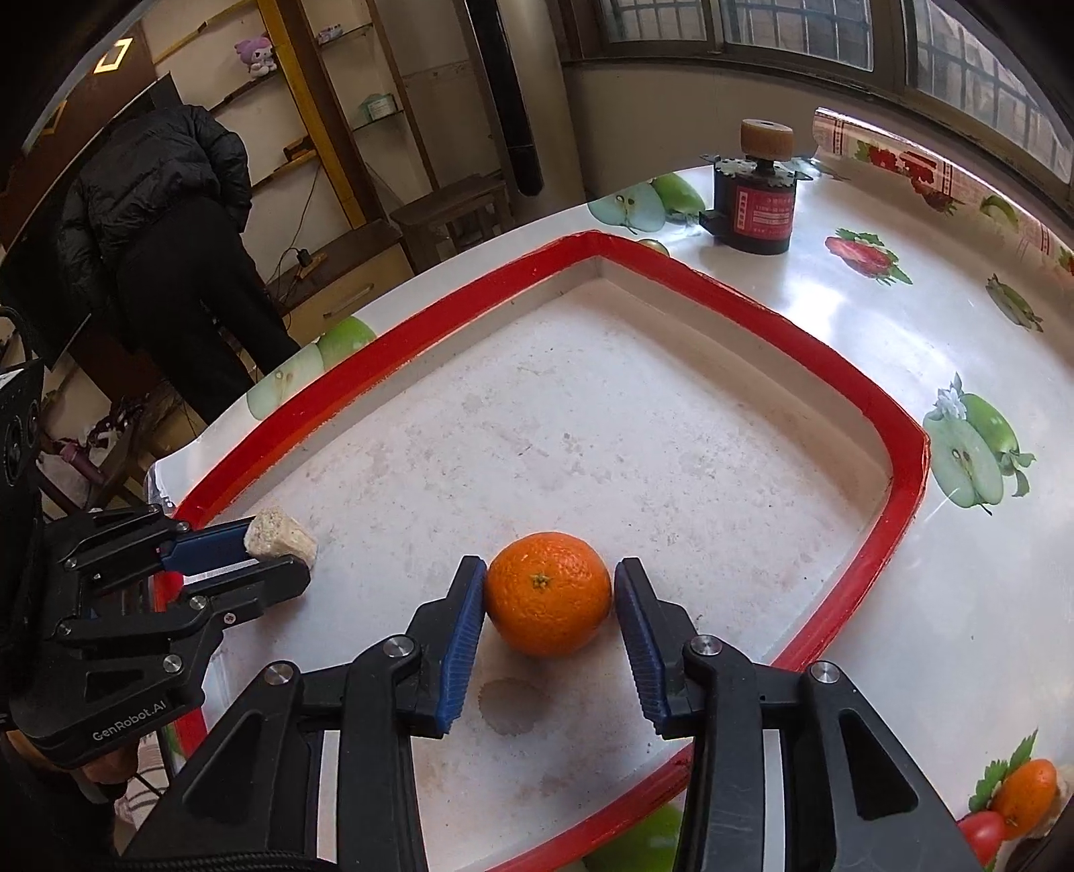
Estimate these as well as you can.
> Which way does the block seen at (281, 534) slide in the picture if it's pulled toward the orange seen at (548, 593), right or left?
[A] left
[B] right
B
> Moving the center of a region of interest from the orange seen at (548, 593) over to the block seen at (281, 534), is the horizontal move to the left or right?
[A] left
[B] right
A
